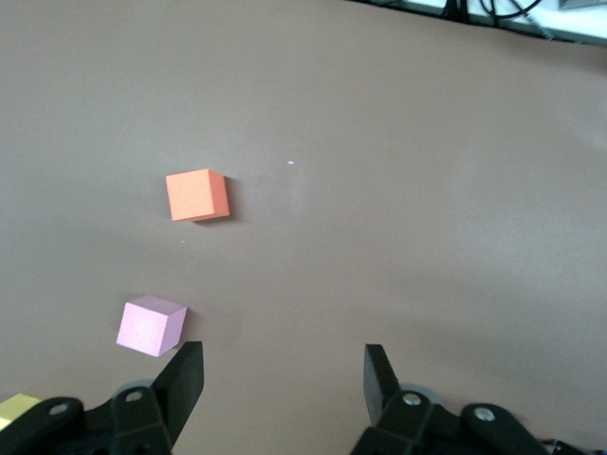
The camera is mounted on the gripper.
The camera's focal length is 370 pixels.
Question: What distance lies between the loose pink block and the tips of the gripper?
Answer: Around 39.3cm, I'd say.

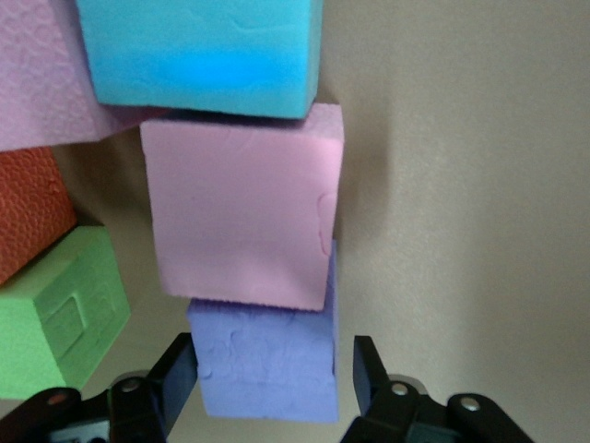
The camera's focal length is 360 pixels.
Question: What distance lies between the light blue block at [198, 50] and the tips of the gripper?
Answer: Around 13.1cm, I'd say.

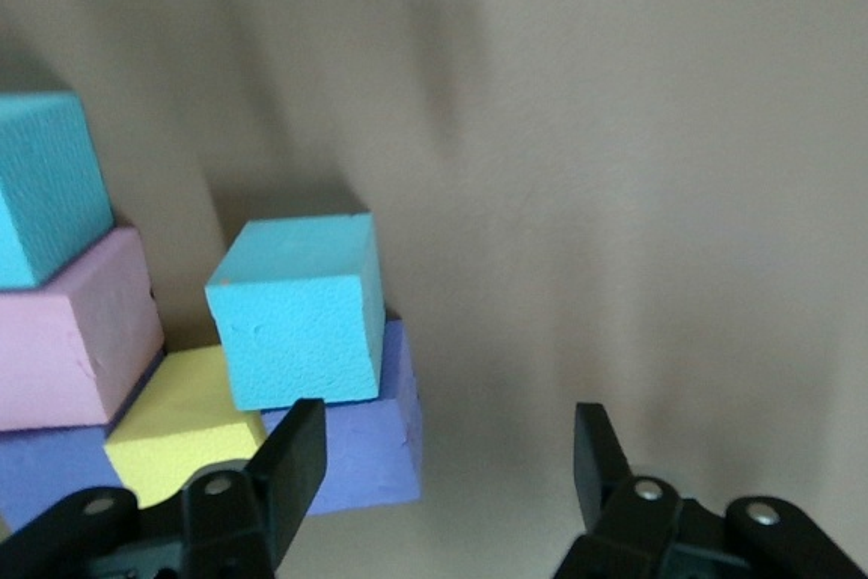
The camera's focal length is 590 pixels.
Question: What distance lies between the light blue block at [297, 312] and the tips of the gripper?
Answer: Around 8.1cm, I'd say.

